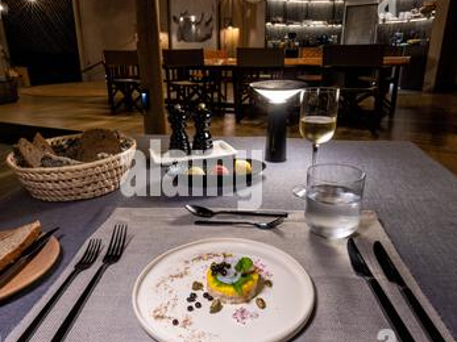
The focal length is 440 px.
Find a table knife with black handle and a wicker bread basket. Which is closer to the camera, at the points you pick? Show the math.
Table knife with black handle: pixel (419, 311), depth ≈ 47.7 cm
Wicker bread basket: pixel (75, 175), depth ≈ 79.4 cm
Compare the depths: 47.7 < 79.4
Closer: table knife with black handle
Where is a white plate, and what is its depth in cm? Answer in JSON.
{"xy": [221, 325], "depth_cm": 46.5}
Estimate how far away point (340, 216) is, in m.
0.628
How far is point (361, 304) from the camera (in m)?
0.499
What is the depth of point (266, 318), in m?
0.472
